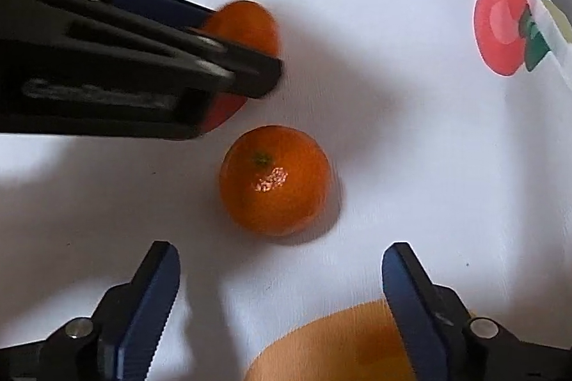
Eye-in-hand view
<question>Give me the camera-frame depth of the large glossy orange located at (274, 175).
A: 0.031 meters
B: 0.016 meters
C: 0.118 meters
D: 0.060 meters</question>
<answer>C</answer>
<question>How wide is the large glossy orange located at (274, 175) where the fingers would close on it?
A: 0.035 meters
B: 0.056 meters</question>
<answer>A</answer>
